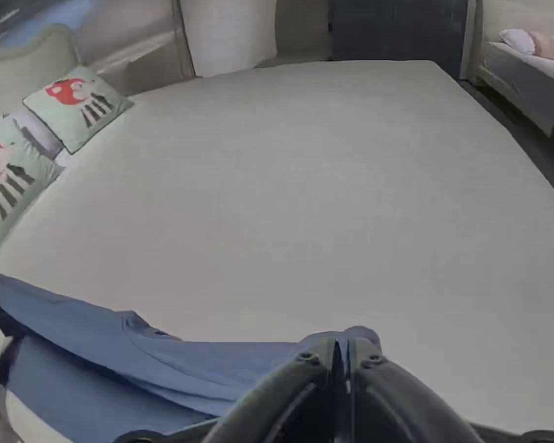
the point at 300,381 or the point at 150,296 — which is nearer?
the point at 300,381

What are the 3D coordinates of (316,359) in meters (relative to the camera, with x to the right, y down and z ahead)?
(0.012, 0.048, 0.089)

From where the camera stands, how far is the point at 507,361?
0.20m

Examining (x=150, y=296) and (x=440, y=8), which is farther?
(x=440, y=8)

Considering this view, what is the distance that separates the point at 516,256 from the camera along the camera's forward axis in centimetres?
28.1

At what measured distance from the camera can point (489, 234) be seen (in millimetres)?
317

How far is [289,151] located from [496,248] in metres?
0.43

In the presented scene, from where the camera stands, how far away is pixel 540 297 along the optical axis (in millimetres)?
230

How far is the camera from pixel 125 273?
422 mm

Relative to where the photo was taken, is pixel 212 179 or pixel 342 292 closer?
pixel 342 292

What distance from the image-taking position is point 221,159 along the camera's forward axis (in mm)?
598

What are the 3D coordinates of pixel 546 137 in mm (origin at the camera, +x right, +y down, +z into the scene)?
(1551, -521, 1050)

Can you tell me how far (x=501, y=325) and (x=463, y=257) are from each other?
107mm

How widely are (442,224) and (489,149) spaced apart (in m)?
0.28

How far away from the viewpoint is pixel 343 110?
26.80 inches

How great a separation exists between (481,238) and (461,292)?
10.2cm

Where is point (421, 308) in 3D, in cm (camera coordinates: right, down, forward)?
(16.0, 10.2, 27.6)

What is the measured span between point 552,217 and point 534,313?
20.6cm

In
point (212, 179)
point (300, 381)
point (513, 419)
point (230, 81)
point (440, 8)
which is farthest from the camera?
point (440, 8)

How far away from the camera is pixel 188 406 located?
0.23m

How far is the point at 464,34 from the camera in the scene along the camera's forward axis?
187.7cm

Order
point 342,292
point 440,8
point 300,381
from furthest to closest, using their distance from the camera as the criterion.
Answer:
point 440,8, point 342,292, point 300,381

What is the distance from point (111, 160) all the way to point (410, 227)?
2.725 feet
